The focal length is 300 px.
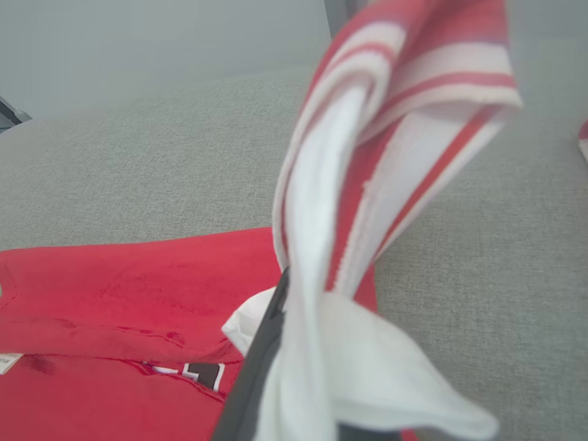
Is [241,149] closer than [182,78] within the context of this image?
Yes

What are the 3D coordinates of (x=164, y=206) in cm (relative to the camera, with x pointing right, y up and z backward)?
(-10.3, 1.1, -24.2)

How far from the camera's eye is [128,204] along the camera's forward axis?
0.841 feet

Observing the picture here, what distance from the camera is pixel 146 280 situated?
0.188m

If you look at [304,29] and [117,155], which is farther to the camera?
[304,29]

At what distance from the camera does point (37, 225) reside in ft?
0.925

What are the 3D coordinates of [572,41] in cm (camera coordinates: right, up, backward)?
(23.7, 15.2, -23.7)

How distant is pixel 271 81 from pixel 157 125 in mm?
132

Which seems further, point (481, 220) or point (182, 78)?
point (182, 78)

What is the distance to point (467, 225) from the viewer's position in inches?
6.71

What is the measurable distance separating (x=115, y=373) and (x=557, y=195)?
0.271 m

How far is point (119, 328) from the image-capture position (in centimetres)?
17.9

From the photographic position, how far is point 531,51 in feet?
0.795

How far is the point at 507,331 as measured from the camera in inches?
5.46

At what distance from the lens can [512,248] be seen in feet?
0.516

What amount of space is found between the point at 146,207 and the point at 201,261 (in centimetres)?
9.8

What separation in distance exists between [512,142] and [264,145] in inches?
7.12
